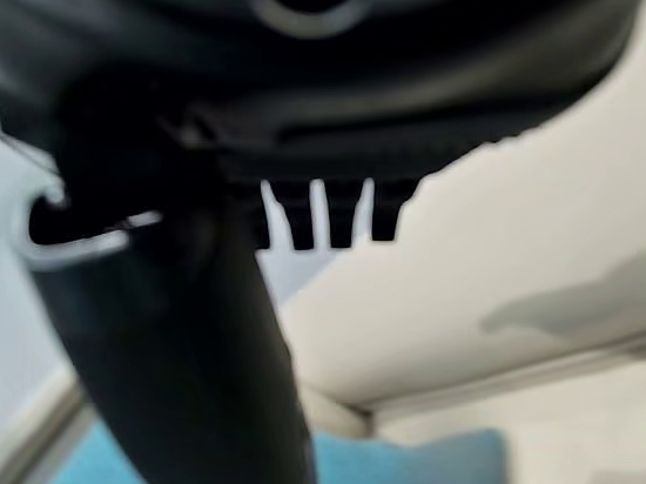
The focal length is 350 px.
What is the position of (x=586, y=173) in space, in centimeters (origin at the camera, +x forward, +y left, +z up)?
(26.0, -19.8, 5.2)

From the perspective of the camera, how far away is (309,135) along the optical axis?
0.061 m

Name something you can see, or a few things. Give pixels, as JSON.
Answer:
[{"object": "blue cushion", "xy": [418, 474]}]

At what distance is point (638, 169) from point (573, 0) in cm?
27.4

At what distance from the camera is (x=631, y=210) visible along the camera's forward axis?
261mm

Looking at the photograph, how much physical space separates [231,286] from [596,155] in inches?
11.48

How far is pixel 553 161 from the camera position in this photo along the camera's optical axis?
0.266m

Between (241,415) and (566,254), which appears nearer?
(241,415)

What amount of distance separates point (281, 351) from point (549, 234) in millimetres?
290

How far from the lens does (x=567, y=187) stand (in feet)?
0.888

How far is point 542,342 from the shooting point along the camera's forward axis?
35.1 centimetres

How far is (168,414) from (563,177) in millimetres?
305

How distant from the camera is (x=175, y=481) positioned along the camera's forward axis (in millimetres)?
81

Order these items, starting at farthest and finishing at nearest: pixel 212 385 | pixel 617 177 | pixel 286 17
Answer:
pixel 617 177 → pixel 212 385 → pixel 286 17

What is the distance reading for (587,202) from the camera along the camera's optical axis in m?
0.270

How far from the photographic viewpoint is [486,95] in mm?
60

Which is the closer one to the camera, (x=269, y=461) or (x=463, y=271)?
(x=269, y=461)

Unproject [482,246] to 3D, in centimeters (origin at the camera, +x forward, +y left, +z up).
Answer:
(32.3, -14.7, -0.4)
